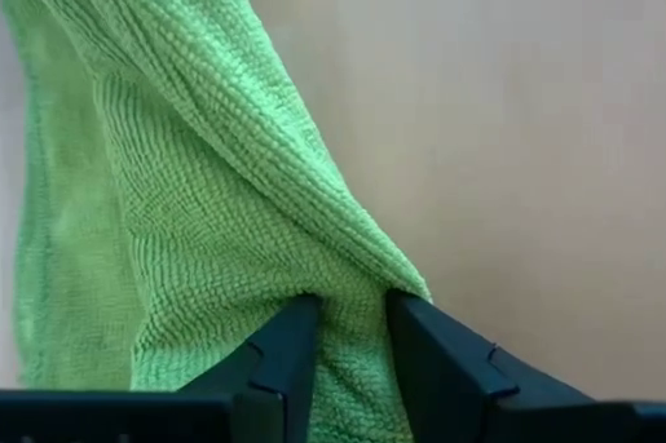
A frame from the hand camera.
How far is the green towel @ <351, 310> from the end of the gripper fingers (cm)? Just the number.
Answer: 1.0
